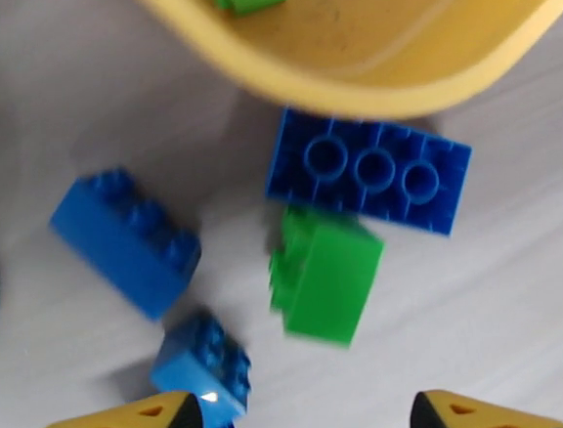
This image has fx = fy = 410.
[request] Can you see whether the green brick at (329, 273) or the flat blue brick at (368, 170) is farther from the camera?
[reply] The flat blue brick
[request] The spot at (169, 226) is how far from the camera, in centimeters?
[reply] About 13.9 centimeters
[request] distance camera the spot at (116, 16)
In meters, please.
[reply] About 0.130 meters
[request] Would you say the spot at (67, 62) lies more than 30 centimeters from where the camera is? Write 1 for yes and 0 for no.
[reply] 0
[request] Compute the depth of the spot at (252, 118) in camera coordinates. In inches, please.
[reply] About 5.6 inches
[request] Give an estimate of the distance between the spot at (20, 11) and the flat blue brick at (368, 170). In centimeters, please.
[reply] About 15.4 centimeters
